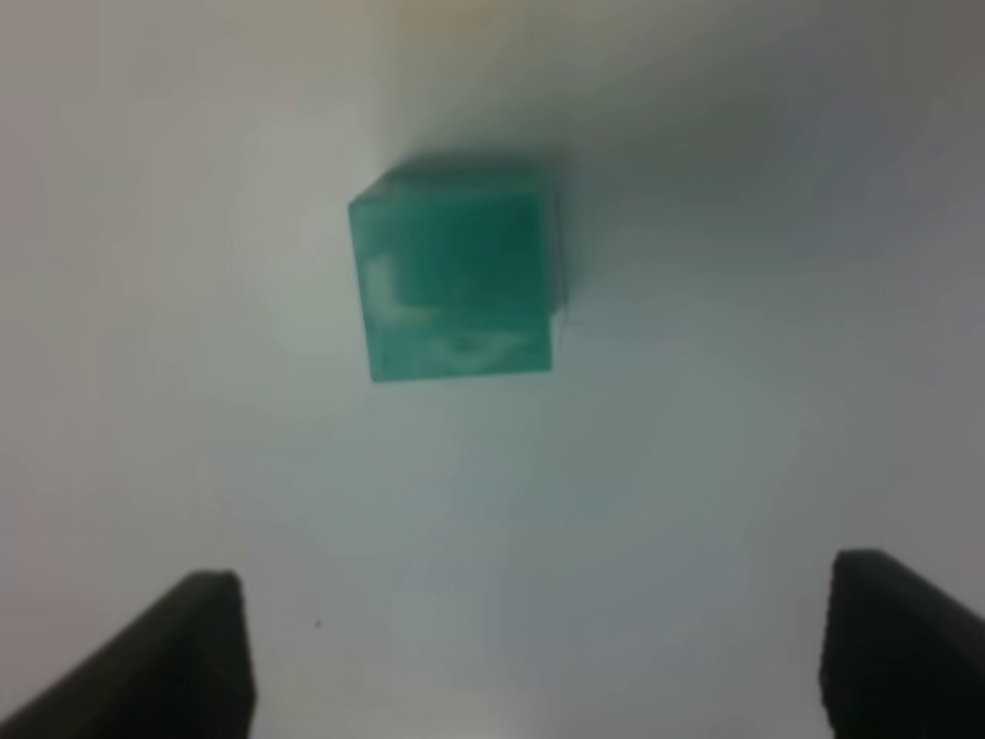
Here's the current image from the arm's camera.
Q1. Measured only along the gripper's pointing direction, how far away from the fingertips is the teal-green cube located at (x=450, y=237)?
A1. approximately 9.0cm

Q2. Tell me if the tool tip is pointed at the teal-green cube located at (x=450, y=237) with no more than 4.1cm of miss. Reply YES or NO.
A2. YES

